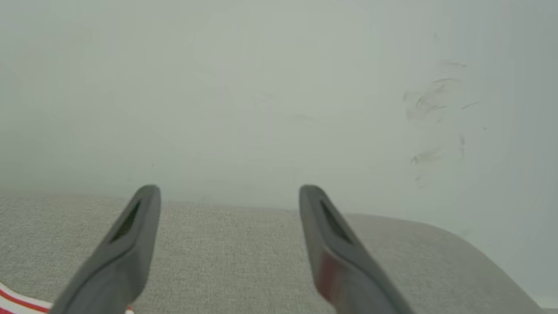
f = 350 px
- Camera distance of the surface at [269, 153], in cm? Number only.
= 56.7
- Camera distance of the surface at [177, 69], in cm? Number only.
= 50.1
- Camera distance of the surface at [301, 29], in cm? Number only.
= 50.4
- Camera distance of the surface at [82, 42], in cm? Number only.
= 46.8
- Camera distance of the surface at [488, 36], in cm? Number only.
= 54.0
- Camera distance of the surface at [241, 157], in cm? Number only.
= 56.4
